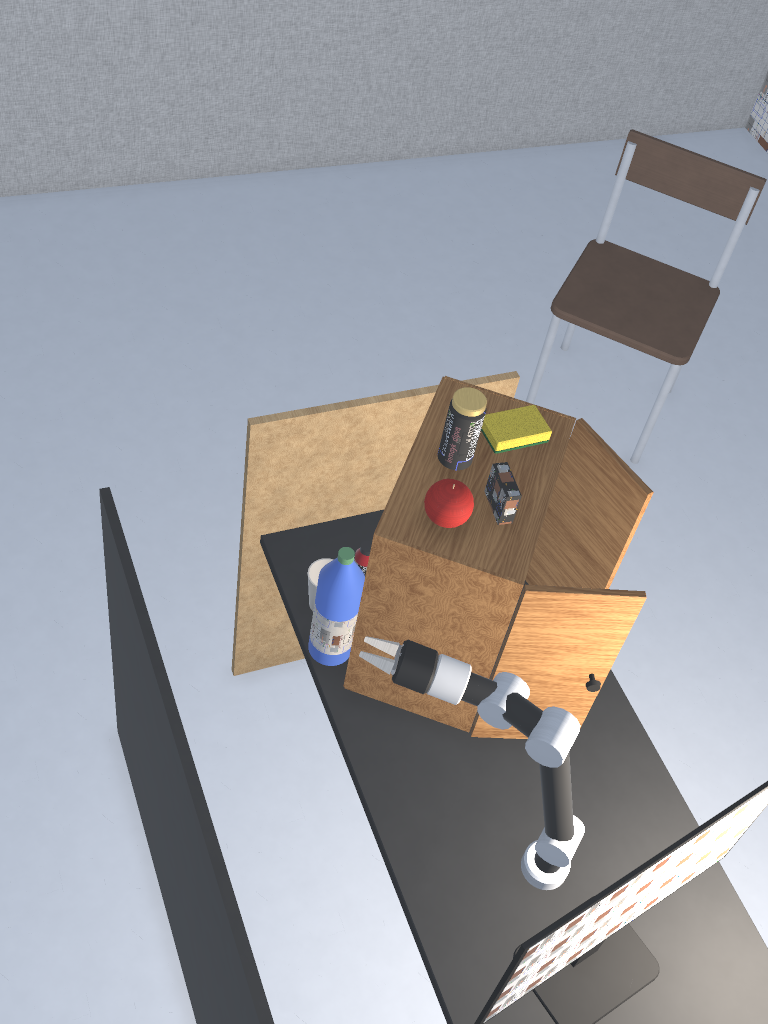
Estimate the distance from the camera to the box at column 502, row 493. Give it in m. Leave out the unit.
Answer:
2.01
What's the range from the camera to the bottle at column 336, row 609 in m? Leave out the unit.
Answer:
2.25
Roughly how far is the jar at column 462, row 428 from the bottle at column 336, row 609 in the actual scene in m? Leave out the unit.
Answer:
0.45
Find the depth of the jar at column 462, row 428. Give it in m. Leave out the unit.
Answer:
2.03
Please tell me whether the monitor at column 604, row 916 or the surface at column 77, row 309 is farther from the camera.
Answer:
surface at column 77, row 309
